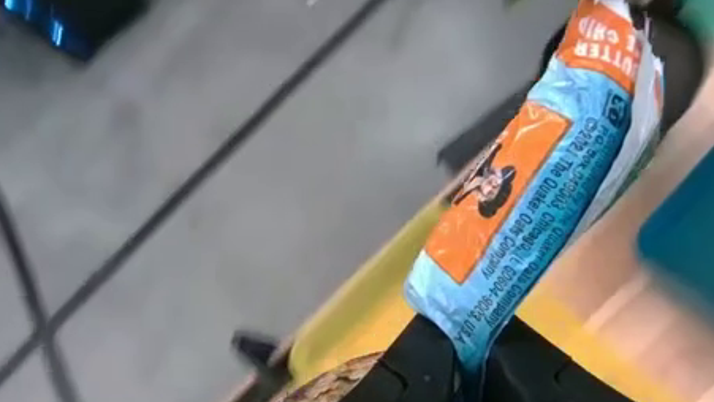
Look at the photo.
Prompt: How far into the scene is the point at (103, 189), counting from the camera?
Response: 2.1 m, roughly.

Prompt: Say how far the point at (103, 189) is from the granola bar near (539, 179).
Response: Close to 2.3 m.

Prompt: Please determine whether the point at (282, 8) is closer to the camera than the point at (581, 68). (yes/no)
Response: no

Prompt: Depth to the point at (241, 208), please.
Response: Roughly 1.8 m.

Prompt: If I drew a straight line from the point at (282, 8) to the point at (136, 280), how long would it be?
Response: 1.2 m

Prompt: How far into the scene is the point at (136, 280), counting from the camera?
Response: About 1.8 m.

